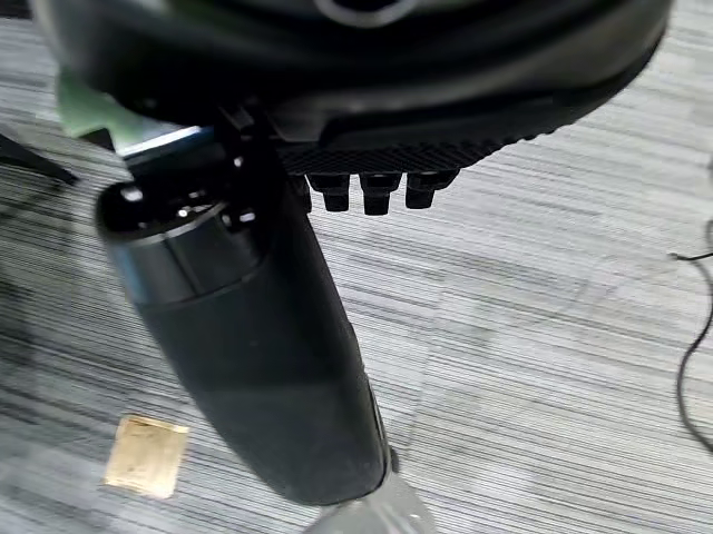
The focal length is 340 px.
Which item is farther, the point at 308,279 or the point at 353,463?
the point at 353,463

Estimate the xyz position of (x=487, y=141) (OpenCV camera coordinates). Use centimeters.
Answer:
(2.6, -2.7, 6.6)

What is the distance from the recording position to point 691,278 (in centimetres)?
61.9

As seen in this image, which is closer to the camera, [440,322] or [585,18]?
[585,18]

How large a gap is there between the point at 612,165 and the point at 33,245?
46.40 inches

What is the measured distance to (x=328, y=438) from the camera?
0.267 ft

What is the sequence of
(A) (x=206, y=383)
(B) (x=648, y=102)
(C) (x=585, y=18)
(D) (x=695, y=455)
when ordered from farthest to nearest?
(B) (x=648, y=102) → (D) (x=695, y=455) → (A) (x=206, y=383) → (C) (x=585, y=18)

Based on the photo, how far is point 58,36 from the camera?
0.145 feet

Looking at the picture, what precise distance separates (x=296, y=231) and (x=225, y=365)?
2.9cm

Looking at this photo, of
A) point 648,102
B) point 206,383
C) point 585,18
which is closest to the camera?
point 585,18

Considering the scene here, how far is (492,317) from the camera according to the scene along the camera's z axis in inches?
24.39

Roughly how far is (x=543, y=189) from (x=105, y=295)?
0.88 m

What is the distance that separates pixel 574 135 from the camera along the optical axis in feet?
2.25

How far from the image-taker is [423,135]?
63mm

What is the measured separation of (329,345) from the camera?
73mm

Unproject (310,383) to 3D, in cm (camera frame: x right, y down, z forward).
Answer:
(-1.0, 2.2, 7.2)

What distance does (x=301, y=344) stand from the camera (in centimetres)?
6.7

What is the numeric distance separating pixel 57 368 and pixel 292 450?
776mm

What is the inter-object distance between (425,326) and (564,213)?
35.5 centimetres

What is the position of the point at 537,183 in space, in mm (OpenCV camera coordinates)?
(362, -191, 669)

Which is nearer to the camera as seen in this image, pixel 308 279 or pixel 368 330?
pixel 308 279

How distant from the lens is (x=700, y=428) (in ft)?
1.86

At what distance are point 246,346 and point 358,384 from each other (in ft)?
0.11
